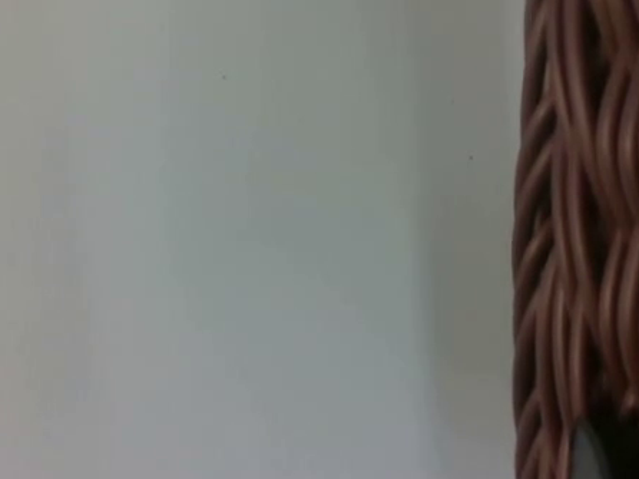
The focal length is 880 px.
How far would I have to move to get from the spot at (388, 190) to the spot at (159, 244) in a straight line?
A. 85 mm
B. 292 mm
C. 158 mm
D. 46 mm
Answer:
A
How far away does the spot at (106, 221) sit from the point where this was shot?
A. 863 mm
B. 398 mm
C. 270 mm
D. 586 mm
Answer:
C
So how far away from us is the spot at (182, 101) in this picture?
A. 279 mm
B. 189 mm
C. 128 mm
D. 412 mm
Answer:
A
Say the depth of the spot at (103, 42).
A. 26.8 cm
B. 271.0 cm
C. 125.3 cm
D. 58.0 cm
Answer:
A
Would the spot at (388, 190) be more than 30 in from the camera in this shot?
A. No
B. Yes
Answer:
A
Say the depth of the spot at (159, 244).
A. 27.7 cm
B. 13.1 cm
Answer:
A
